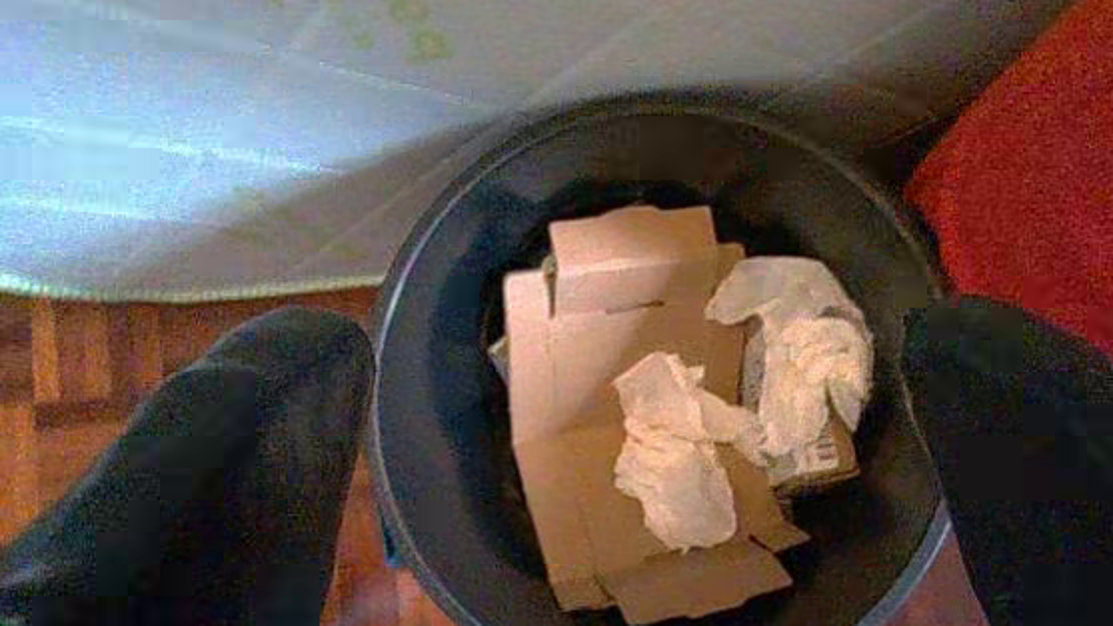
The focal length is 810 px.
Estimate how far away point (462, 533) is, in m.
0.45
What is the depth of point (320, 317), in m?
0.10
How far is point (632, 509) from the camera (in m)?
0.51
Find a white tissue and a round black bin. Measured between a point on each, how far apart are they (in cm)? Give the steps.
White tissue: at (820, 345), depth ~ 47.3 cm
Round black bin: at (784, 199), depth ~ 45.0 cm
Difference in the image plane ~ 8.4 cm
Depth difference = 47.3 - 45.0 = 2.3 cm
Total distance = sqrt(difference in the image plane**2 + depth difference**2) = sqrt(8.4**2 + 2.3**2) = 8.7 cm
